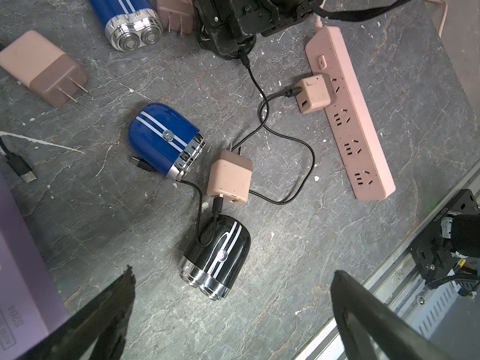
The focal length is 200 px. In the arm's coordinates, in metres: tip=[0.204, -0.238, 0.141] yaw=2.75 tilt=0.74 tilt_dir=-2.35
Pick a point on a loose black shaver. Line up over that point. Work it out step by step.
Loose black shaver: pixel (216, 256)
Going straight down, the gripper lands at: (198, 252)
Offset right in the picture ≈ 0.017 m
Offset up in the picture ≈ -0.004 m
Picture right, in the arm's axes = (cos(yaw), sin(yaw)) = (cos(2.75), sin(2.75)) = (-0.924, 0.382)
Picture up, in the arm's axes = (-sin(yaw), cos(yaw)) = (-0.382, -0.924)
Move = offset right × picture right + offset up × picture up = 0.017 × (-0.924, 0.382) + (-0.004) × (-0.382, -0.924) = (-0.014, 0.010) m
Target = tip + move = (0.204, -0.238) + (-0.014, 0.010) = (0.190, -0.228) m
Length of the move = √((-0.014)² + 0.010²) = 0.017 m
Lined up before the move (within 0.02 m)? 0.017 < 0.02, so yes
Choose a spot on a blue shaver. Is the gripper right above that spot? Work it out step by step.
Blue shaver: pixel (164, 141)
Going straight down, the gripper lands at: (198, 252)
Offset right in the picture ≈ -0.035 m
Offset up in the picture ≈ 0.095 m
Picture right, in the arm's axes = (cos(yaw), sin(yaw)) = (cos(2.75), sin(2.75)) = (-0.924, 0.382)
Picture up, in the arm's axes = (-sin(yaw), cos(yaw)) = (-0.382, -0.924)
Move = offset right × picture right + offset up × picture up = -0.035 × (-0.924, 0.382) + 0.095 × (-0.382, -0.924) = (-0.004, -0.101) m
Target = tip + move = (0.204, -0.238) + (-0.004, -0.101) = (0.200, -0.339) m
Length of the move = √((-0.004)² + (-0.101)²) = 0.101 m
Lined up (within 0.02 m)? 0.101 ≥ 0.02, so no
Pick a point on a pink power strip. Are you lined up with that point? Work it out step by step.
Pink power strip: pixel (351, 124)
Going straight down, the gripper lands at: (198, 252)
Offset right in the picture ≈ 0.200 m
Offset up in the picture ≈ 0.143 m
Picture right, in the arm's axes = (cos(yaw), sin(yaw)) = (cos(2.75), sin(2.75)) = (-0.924, 0.382)
Picture up, in the arm's axes = (-sin(yaw), cos(yaw)) = (-0.382, -0.924)
Move = offset right × picture right + offset up × picture up = 0.200 × (-0.924, 0.382) + 0.143 × (-0.382, -0.924) = (-0.239, -0.056) m
Target = tip + move = (0.204, -0.238) + (-0.239, -0.056) = (-0.035, -0.294) m
Length of the move = √((-0.239)² + (-0.056)²) = 0.245 m
Lined up (within 0.02 m)? 0.245 ≥ 0.02, so no
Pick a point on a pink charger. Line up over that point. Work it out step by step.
Pink charger: pixel (230, 181)
Going straight down, the gripper lands at: (198, 252)
Offset right in the picture ≈ 0.029 m
Offset up in the picture ≈ 0.063 m
Picture right, in the arm's axes = (cos(yaw), sin(yaw)) = (cos(2.75), sin(2.75)) = (-0.924, 0.382)
Picture up, in the arm's axes = (-sin(yaw), cos(yaw)) = (-0.382, -0.924)
Move = offset right × picture right + offset up × picture up = 0.029 × (-0.924, 0.382) + 0.063 × (-0.382, -0.924) = (-0.051, -0.047) m
Target = tip + move = (0.204, -0.238) + (-0.051, -0.047) = (0.153, -0.285) m
Length of the move = √((-0.051)² + (-0.047)²) = 0.069 m
Lined up before the move (within 0.02 m)? 0.069 ≥ 0.02, so no
